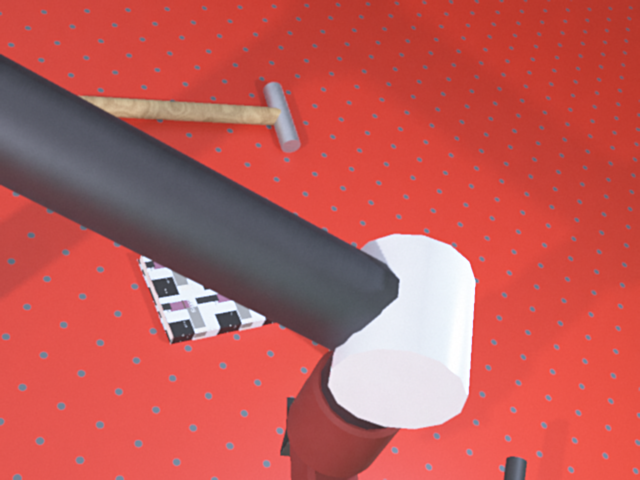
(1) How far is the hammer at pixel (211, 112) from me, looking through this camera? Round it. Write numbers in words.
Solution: Forty-nine inches
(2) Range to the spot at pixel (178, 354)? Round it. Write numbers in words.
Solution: Forty-one inches
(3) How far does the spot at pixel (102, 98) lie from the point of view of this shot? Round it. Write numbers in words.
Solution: Forty-seven inches
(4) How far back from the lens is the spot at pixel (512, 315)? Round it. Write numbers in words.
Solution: Forty-nine inches
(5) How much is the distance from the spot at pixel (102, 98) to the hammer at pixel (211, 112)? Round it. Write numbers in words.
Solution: Six inches
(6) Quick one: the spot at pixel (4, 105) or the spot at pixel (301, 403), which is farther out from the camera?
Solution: The spot at pixel (301, 403)
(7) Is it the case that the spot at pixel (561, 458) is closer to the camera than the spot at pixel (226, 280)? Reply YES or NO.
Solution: NO
